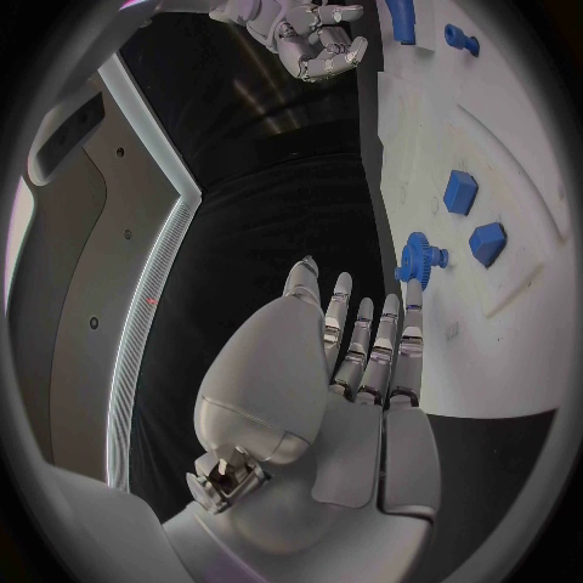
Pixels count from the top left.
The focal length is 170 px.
From where the picture was taken, the spot at pixel (247, 188) is about 44.0 in away.
The 3D distance between the spot at pixel (211, 335) and the spot at pixel (281, 137) comes to 44.8 in.
Checking the spot at pixel (211, 335) against the spot at pixel (371, 152), the farther from the camera turns out to be the spot at pixel (211, 335).
The estimated depth of the spot at pixel (220, 210) from the camera is 44.9 in.
